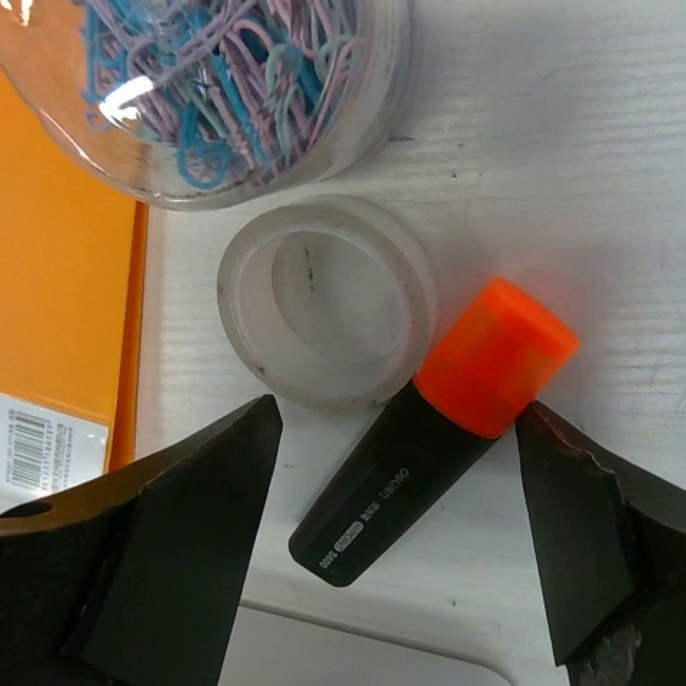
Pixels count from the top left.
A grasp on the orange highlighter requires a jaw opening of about 1.0 inches.
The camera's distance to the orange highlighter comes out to 5.0 inches.
